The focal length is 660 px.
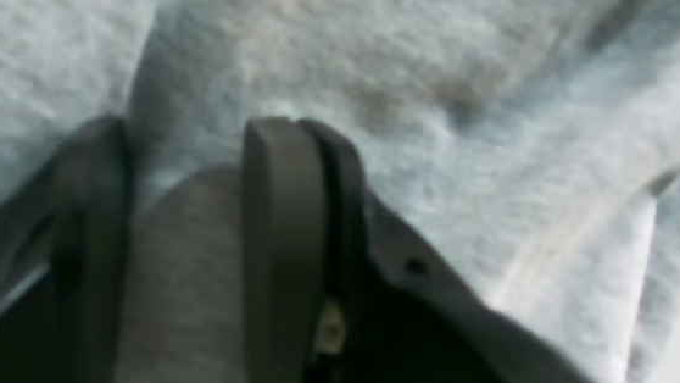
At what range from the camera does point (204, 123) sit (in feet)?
0.40

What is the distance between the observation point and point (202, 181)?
121 millimetres

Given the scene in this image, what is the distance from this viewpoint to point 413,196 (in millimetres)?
131

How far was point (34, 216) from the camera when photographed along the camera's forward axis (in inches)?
3.30

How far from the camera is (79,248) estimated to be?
0.09 meters

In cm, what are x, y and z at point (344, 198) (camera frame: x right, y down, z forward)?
(0.0, 0.1, 9.3)

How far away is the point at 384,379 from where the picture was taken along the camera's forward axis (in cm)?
8.9

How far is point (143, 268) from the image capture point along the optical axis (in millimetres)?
117

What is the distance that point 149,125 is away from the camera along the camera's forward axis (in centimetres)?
12.1

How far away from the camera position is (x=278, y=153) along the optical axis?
0.10 meters
